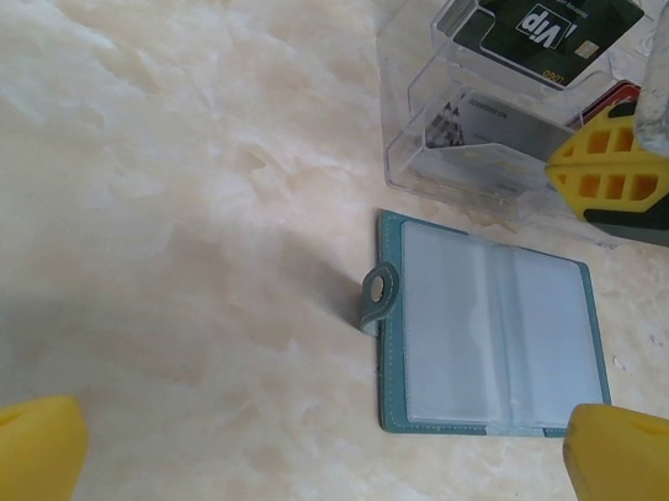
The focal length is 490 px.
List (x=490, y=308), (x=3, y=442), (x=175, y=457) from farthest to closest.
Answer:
(x=490, y=308)
(x=175, y=457)
(x=3, y=442)

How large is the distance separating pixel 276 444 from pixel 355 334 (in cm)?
5.8

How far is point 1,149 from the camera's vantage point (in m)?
0.168

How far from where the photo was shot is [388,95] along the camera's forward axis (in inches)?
10.97

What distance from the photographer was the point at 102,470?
0.152 meters

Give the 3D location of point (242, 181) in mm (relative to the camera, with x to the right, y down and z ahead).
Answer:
(-41, -30, 212)

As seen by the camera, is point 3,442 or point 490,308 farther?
point 490,308

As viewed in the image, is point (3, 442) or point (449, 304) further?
point (449, 304)

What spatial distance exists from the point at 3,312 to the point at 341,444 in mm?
132

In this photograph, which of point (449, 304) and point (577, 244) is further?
point (577, 244)

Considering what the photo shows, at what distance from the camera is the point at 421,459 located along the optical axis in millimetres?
212

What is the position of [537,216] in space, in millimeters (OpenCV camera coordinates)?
(130, -22, 312)

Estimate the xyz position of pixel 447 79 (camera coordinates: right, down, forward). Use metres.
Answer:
(0.055, -0.083, 0.236)

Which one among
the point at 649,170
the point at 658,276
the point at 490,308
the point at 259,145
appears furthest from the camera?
the point at 658,276

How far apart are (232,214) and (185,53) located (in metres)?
0.081

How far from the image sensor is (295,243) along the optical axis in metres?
0.216

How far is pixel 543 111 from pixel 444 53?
0.073 m

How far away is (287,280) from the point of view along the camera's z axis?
0.682ft

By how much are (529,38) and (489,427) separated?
190 mm

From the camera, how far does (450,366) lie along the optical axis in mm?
226

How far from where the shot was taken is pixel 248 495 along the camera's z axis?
172 millimetres

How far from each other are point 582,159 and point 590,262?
136 mm

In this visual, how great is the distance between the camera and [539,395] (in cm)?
24.6
